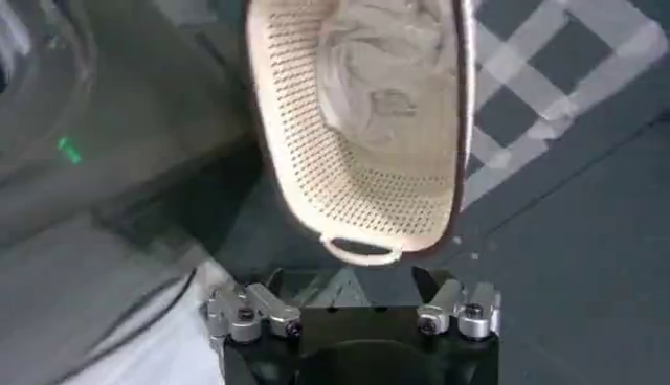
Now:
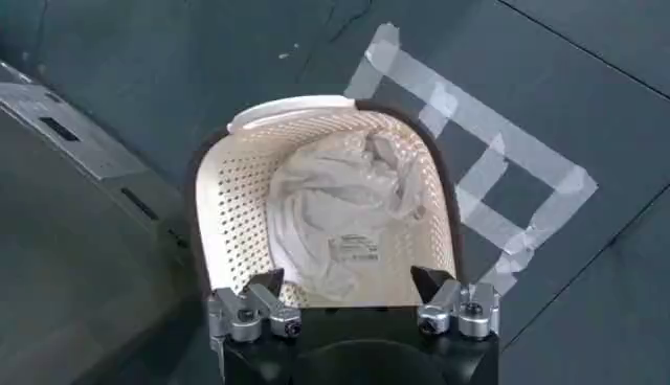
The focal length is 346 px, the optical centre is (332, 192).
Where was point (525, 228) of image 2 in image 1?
[569, 94]
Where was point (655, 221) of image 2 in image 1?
out of view
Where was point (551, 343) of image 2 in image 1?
[567, 210]
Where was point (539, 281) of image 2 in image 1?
[571, 151]
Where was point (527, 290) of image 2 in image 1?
[557, 159]
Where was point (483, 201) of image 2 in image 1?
[529, 62]
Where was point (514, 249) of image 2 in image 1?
[552, 115]
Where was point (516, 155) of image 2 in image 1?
[578, 8]
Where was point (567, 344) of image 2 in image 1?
[583, 213]
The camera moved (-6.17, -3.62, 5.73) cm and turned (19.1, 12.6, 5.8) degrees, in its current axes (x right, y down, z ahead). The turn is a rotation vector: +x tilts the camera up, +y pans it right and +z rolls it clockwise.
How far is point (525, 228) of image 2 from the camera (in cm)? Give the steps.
Same point in image 1: (569, 94)
Lens distortion: small
Without the rotation = (569, 94) rotated by (-19.1, -12.6, -5.8) degrees = (459, 200)
Shift in x = 459 − 525 = -66 px
Pixels from centre = 459 − 332 = 127 px
Depth = (focal length × move right − pixels from centre × move ahead) / shift = (346 × (-6.17) − 127 × 5.73) / (-66) = (-2134.82 − 727.71) / (-66) = -2862.53 / (-66) = 43.4 cm
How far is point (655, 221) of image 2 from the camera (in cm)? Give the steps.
Same point in image 1: out of view, so can't triangulate
Depth ≈ 40.0 cm
